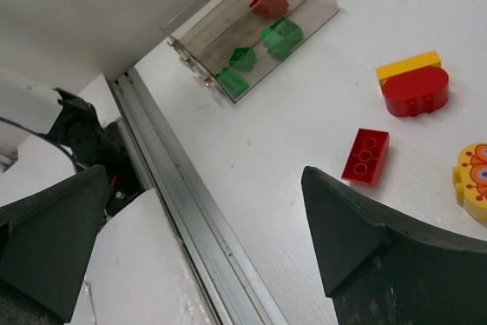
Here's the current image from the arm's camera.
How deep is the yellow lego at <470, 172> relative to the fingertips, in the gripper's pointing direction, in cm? 8 cm.
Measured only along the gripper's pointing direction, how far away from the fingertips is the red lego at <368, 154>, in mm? 132 mm.
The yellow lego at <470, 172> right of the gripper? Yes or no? Yes.
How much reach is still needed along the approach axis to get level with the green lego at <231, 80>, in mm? 299 mm.
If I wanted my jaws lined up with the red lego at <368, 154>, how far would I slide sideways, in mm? 166 mm to the right.
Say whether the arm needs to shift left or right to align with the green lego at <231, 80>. Right.
